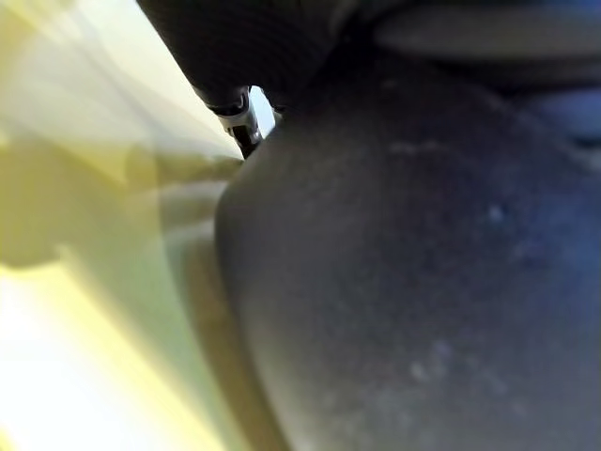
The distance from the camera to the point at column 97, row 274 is 9.7 centimeters.
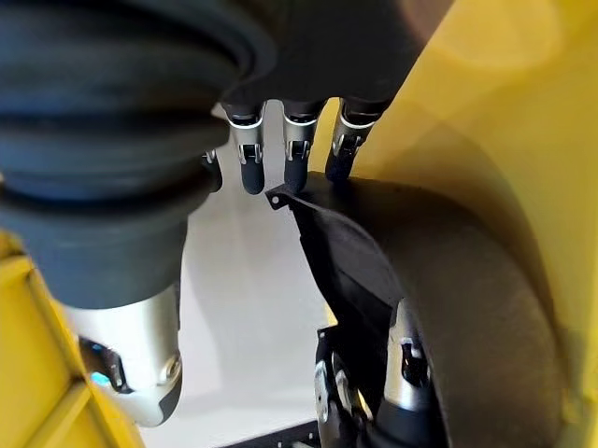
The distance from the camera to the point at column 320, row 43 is 6.4 centimeters.
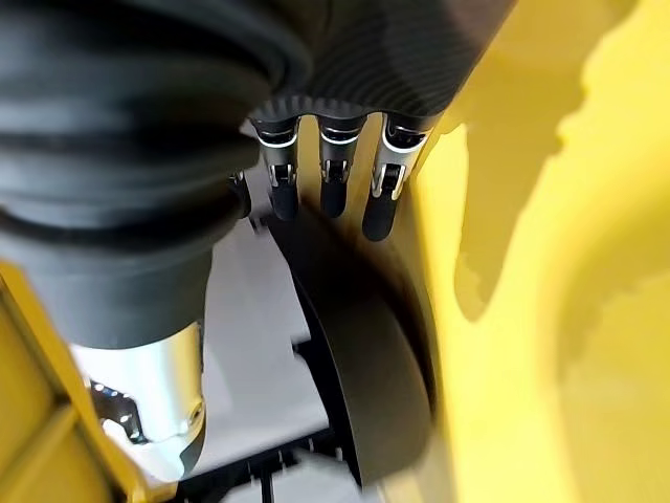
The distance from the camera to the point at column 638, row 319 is 9.1 centimeters.
